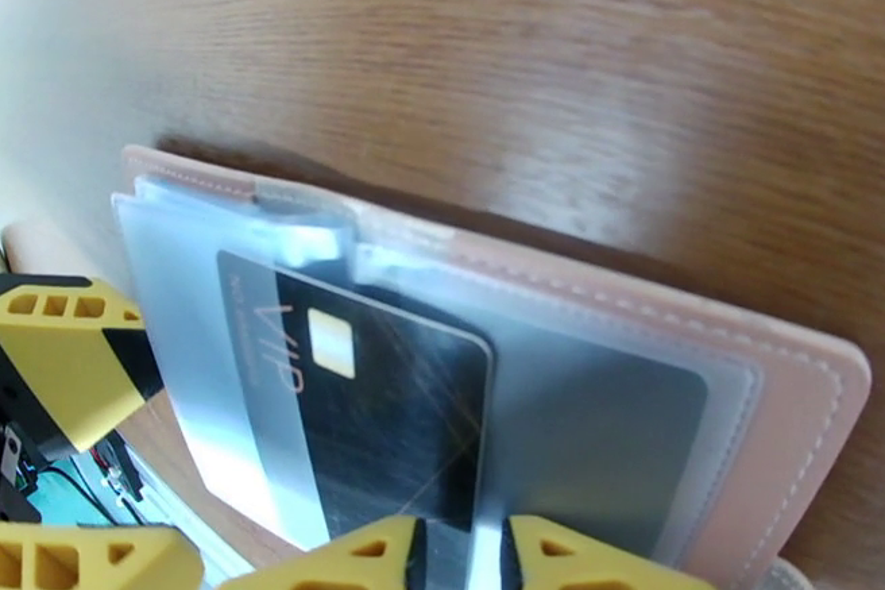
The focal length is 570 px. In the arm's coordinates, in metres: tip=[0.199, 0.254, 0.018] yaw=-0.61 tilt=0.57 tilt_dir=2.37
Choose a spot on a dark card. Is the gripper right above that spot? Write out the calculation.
Dark card: pixel (383, 398)
Where the gripper would land: (492, 524)
Error right in the image ≈ -0.018 m
Error up in the image ≈ 0.023 m
Image right, in the arm's axes = (cos(yaw), sin(yaw)) = (cos(-0.61), sin(-0.61)) = (0.820, -0.573)
Image up, in the arm's axes = (-sin(yaw), cos(yaw)) = (0.573, 0.820)
Move = error right * image right + error up * image up = -0.018 * (0.820, -0.573) + 0.023 * (0.573, 0.820) = (-0.002, 0.029) m
Target = tip + move = (0.199, 0.254) + (-0.002, 0.029) = (0.197, 0.283) m
Distance to move = sqrt((-0.002)^2 + 0.029^2) = 0.029 m
Lined up (within 0.02 m)? 0.029 >= 0.02, so no
